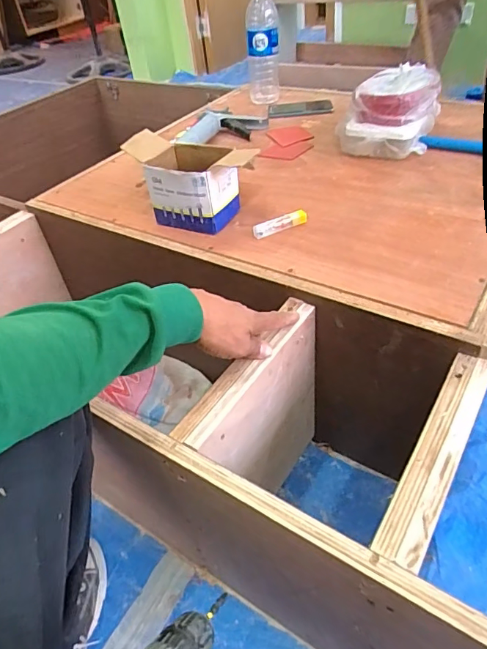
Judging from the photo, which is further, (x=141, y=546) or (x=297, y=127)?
(x=297, y=127)

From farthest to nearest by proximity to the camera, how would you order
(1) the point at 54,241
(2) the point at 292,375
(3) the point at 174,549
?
1. (1) the point at 54,241
2. (3) the point at 174,549
3. (2) the point at 292,375

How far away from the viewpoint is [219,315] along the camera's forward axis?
19.20 inches

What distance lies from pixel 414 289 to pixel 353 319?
8.4cm

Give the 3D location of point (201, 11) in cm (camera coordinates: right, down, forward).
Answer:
(-21.2, -157.8, 234.3)

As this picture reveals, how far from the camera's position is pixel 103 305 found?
419 mm

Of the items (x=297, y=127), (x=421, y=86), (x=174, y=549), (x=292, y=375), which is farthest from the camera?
(x=297, y=127)

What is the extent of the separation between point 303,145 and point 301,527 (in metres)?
0.77

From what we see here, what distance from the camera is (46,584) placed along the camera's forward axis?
381mm

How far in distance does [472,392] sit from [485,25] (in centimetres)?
182.8

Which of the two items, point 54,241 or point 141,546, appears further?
point 54,241

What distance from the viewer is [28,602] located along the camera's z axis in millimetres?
367

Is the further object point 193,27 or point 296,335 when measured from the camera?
point 193,27

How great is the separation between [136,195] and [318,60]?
150.0cm

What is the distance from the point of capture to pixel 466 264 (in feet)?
2.03

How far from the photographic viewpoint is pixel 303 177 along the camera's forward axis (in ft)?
2.79

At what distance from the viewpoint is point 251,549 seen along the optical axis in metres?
0.51

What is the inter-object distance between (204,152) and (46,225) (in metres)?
0.36

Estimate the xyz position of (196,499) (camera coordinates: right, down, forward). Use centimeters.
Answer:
(-5.2, 19.1, 50.8)

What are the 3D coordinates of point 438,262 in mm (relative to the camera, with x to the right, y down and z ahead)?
(264, -84, 630)

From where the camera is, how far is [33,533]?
0.39 m

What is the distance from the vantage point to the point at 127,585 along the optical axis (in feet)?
2.27

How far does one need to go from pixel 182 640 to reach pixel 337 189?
0.69m
